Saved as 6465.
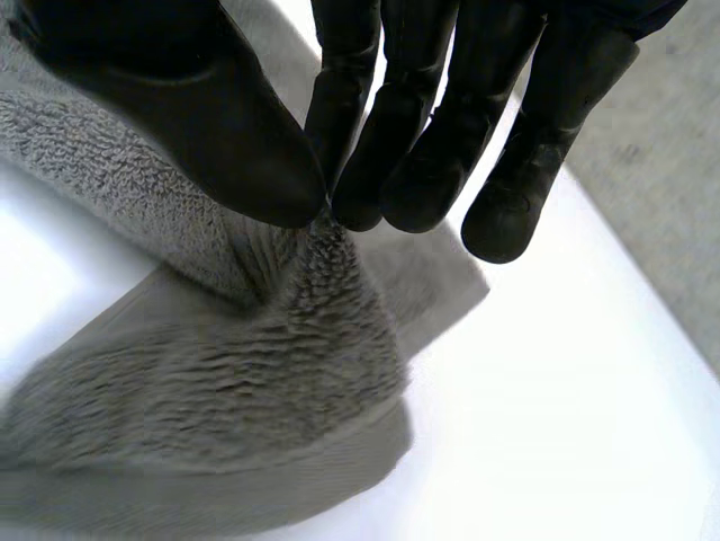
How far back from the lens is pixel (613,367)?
Looks like 40.2 cm.

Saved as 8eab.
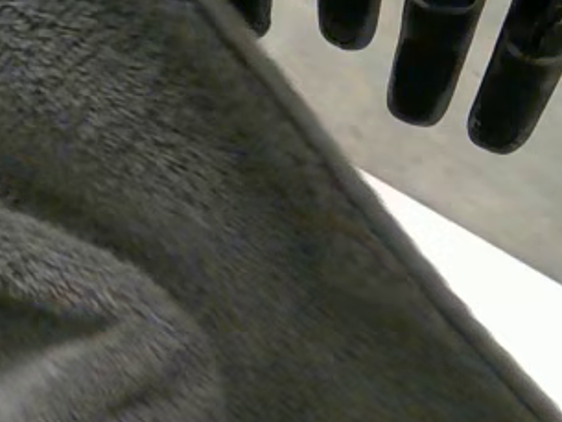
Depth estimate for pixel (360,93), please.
That's 74.9 cm.

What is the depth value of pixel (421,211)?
67.3 cm or so.

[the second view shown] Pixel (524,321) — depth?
50.7 cm.

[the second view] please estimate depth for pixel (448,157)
68.2 cm or so.

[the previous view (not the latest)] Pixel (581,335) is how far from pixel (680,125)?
Straight line: 32.2 cm.

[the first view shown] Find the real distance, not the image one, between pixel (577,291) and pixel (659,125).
About 26.6 cm.

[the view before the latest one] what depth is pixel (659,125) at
I'd estimate 53.8 cm.

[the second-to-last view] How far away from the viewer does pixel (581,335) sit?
Maybe 39.7 cm.

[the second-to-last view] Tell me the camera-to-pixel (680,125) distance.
Looks like 52.5 cm.

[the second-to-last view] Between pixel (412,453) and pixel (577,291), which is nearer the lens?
Pixel (412,453) is nearer.

